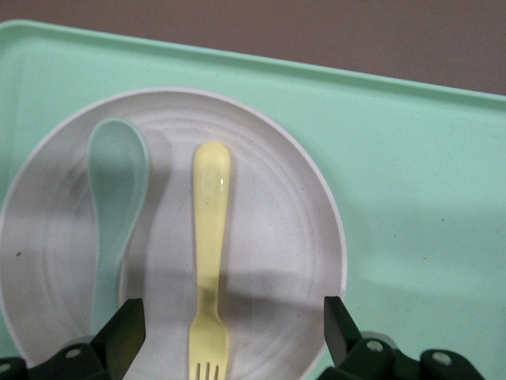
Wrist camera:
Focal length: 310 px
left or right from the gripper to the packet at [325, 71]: No packet visible
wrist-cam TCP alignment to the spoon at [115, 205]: Left 7 cm; up 5 cm
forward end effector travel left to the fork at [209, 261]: 2 cm
